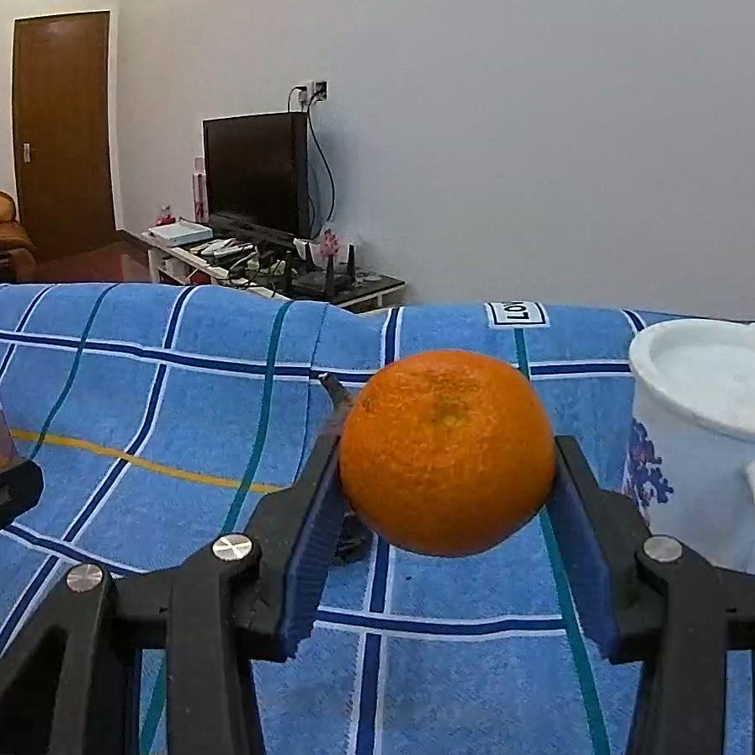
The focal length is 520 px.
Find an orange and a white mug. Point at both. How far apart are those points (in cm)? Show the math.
Orange: at (448, 439), depth ≈ 9.6 cm
White mug: at (738, 409), depth ≈ 16.1 cm
Gap across the image ≈ 10.5 cm
Depth gap = 16.1 - 9.6 = 6.5 cm
Total distance = √(gap across the image² + depth gap²) = √(10.5² + 6.5²) = 12.3 cm
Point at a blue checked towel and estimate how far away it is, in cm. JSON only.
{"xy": [443, 690], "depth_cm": 15.0}
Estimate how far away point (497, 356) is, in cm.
30.6
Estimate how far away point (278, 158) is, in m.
1.736
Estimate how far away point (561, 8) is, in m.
1.076
